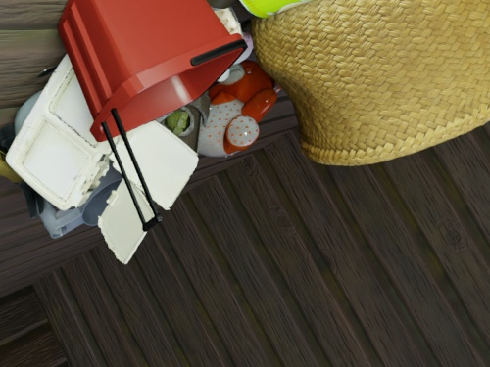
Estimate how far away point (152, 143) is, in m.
1.301
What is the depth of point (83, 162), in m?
0.859
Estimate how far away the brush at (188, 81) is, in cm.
98.4
